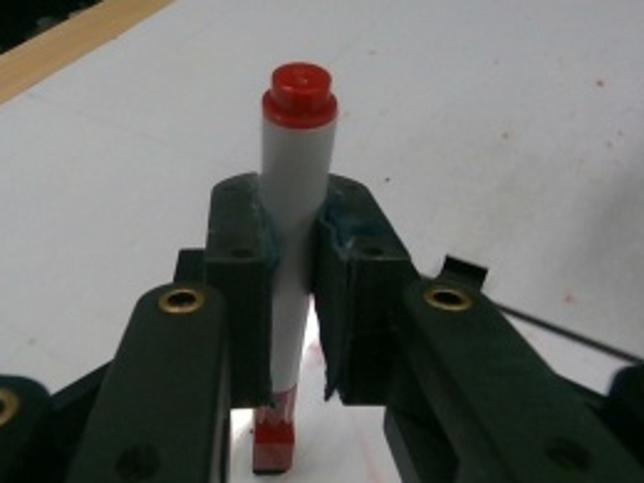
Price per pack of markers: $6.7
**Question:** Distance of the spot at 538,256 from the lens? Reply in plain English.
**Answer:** The depth at the spot at 538,256 is 22.1 cm.

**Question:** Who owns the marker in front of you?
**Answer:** Can't tell from the photo

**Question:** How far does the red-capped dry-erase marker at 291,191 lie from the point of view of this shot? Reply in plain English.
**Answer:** Looking through the camera, the red-capped dry-erase marker at 291,191 is about 9.4 cm away.

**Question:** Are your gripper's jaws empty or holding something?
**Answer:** Holding something

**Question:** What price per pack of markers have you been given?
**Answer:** The price given is $6.7 per pack.

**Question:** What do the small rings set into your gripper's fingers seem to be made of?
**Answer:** They seem to be made of a brass-coloured metal.

